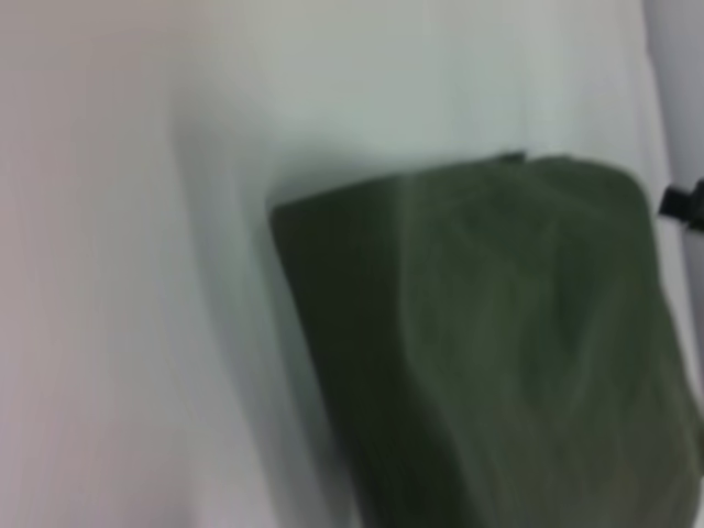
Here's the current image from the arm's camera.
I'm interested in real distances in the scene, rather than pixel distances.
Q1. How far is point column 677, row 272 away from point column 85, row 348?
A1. 64.4 centimetres

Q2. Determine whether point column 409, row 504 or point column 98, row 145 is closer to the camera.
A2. point column 98, row 145

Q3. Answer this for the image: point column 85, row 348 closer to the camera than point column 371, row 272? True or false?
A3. true

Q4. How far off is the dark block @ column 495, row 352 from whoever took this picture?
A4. 25.4 centimetres

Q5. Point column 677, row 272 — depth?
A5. 67.0 centimetres

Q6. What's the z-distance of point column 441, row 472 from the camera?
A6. 20.8 centimetres

